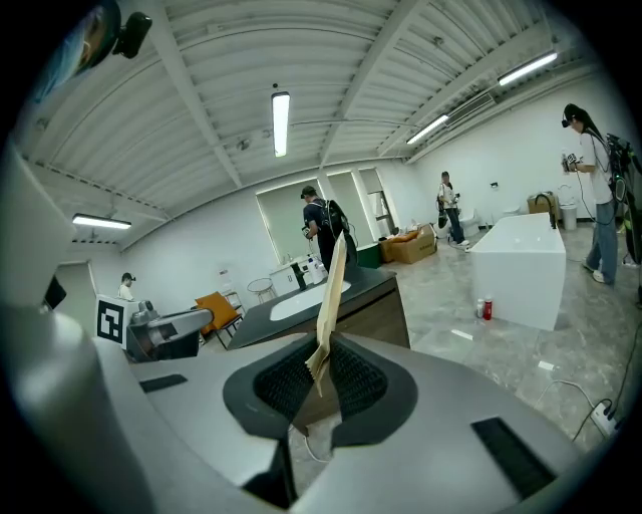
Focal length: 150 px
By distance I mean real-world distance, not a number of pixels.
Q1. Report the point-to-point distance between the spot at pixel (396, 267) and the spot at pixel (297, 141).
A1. 3.18 m

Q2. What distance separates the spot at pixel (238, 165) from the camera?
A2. 2.45 m

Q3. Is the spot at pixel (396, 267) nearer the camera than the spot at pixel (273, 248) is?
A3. yes

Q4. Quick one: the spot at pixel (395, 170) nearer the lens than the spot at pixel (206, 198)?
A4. no

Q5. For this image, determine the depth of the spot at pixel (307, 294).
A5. 0.87 m

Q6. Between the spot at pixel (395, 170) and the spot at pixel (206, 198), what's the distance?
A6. 5.20 m

